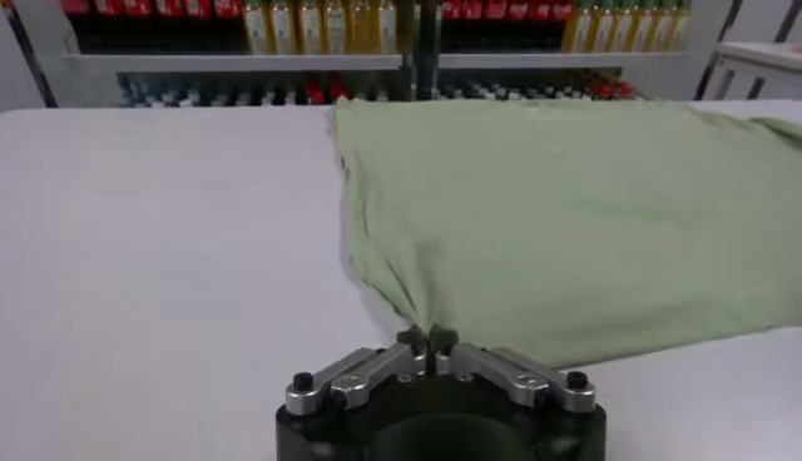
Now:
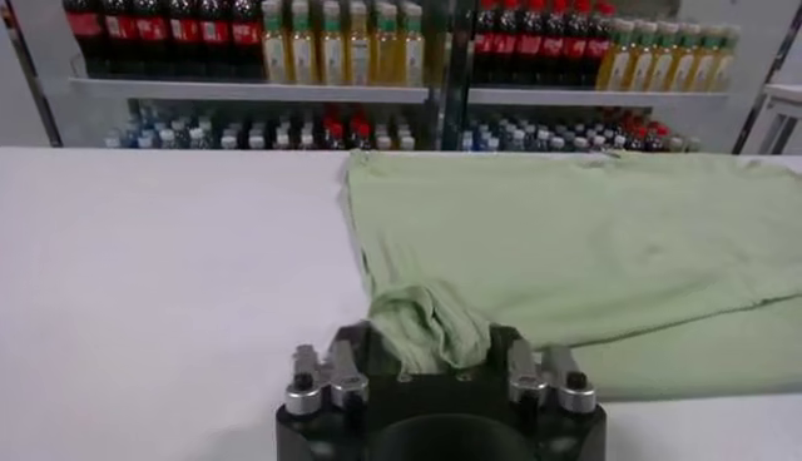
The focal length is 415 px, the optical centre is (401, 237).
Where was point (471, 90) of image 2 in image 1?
[442, 56]
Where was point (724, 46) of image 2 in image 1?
[682, 7]
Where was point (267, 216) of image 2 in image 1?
[250, 153]
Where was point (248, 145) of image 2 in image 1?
hidden
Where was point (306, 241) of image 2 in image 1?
[280, 169]
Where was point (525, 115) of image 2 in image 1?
[497, 80]
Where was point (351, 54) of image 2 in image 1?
[327, 24]
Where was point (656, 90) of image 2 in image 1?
[618, 51]
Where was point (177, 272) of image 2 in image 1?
[183, 190]
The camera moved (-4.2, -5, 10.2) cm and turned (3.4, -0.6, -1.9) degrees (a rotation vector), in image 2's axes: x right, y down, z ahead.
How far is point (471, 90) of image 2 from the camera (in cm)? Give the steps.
In image 1: (442, 56)
Lens distortion: small
Without the rotation = (442, 56) rotated by (-3.4, 0.6, 1.9) degrees = (451, 86)
Disparity in x = 451 − 471 = -20 px
Pixels from centre = 451 − 401 = 50 px
Depth = (focal length × move right − pixels from centre × move ahead) / disparity = (415 × (-4.2) − 50 × 10.2) / (-20) = (-1743 − 510) / (-20) = -2253 / (-20) = 112.7 cm
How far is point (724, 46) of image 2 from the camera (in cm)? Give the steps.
In image 1: (682, 7)
Lens distortion: small
Without the rotation = (682, 7) rotated by (-3.4, 0.6, 1.9) degrees = (687, 46)
Disparity in x = 687 − 724 = -37 px
Pixels from centre = 687 − 401 = 286 px
Depth = (focal length × move right − pixels from centre × move ahead) / disparity = (415 × (-4.2) − 286 × 10.2) / (-37) = (-1743 − 2917.2) / (-37) = -4660.2 / (-37) = 126.0 cm
